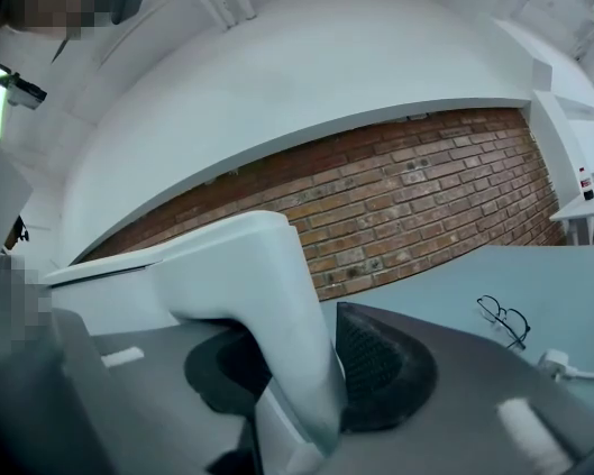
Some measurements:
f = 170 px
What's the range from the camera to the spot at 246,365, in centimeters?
6.9 cm

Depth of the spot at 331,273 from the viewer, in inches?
26.1 in

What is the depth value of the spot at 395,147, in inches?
23.8 in

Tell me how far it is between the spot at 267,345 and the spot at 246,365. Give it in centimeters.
1.5 cm

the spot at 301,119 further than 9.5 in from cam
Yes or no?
yes

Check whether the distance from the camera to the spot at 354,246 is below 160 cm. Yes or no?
yes

